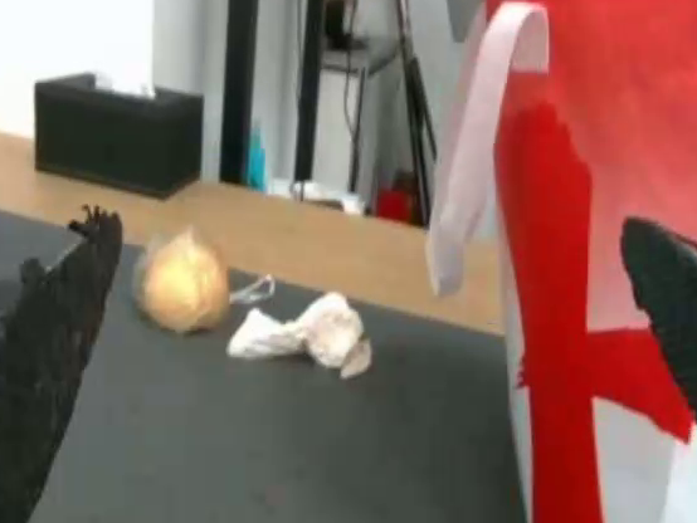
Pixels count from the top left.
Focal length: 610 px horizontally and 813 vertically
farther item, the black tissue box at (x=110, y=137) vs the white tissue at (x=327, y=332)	the black tissue box
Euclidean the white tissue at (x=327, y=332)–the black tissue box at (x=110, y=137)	453 mm
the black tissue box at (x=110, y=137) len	227 mm
